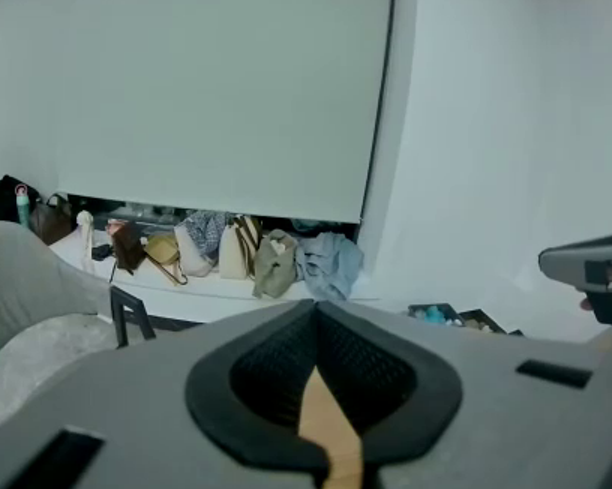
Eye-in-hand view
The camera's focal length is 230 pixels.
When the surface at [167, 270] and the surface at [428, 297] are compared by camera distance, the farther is the surface at [428, 297].
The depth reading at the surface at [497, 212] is 103.8 cm.
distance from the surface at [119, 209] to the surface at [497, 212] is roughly 208.9 cm
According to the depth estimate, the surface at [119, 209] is 104.3 cm from the camera.
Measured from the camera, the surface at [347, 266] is 108.6 cm away.
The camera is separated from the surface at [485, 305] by 136.1 cm.
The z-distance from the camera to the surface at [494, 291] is 131.8 cm.
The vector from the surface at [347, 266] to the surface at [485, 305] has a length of 113.4 cm.
